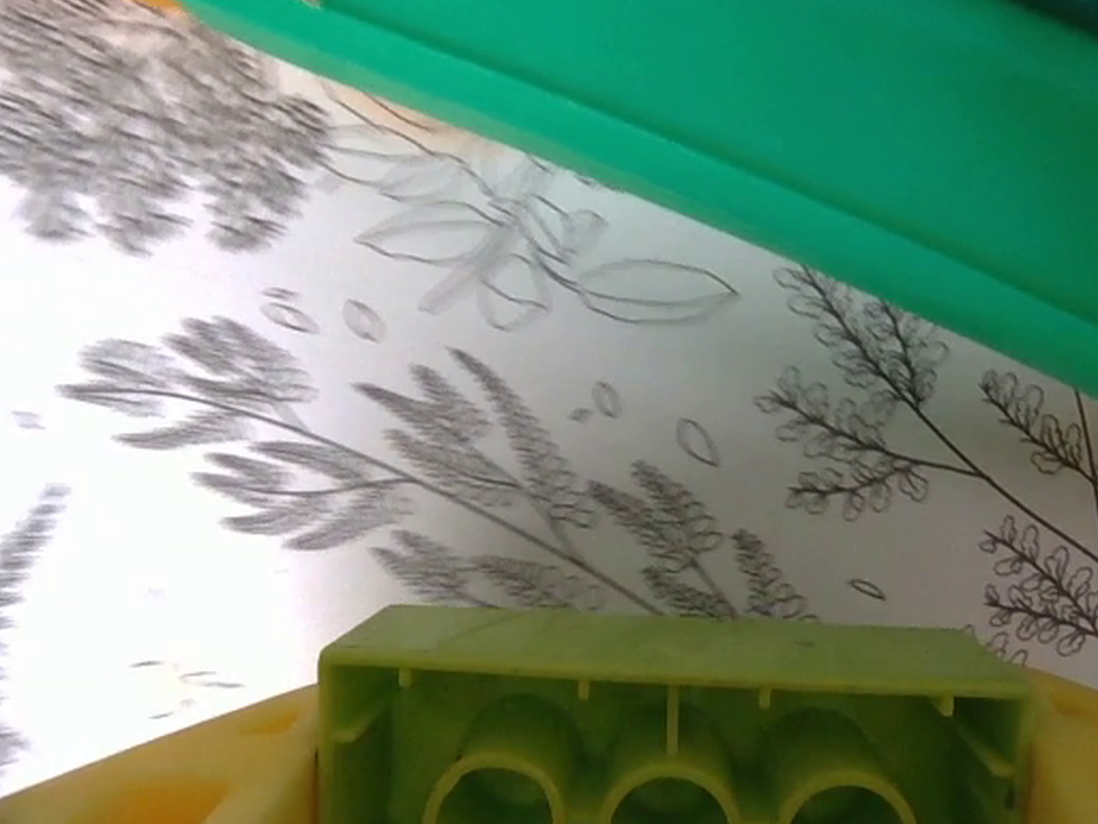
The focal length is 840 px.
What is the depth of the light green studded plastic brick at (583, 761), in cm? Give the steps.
Real span ≈ 6.4 cm
Edges: (320, 761), (1024, 761)
Apparent span = 1024 − 320 = 704 px
Depth = focal length × real span ÷ apparent span = 840 × 6.4 ÷ 704 = 7.6 cm
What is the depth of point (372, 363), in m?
0.113
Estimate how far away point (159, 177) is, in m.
0.114
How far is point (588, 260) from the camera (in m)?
0.112
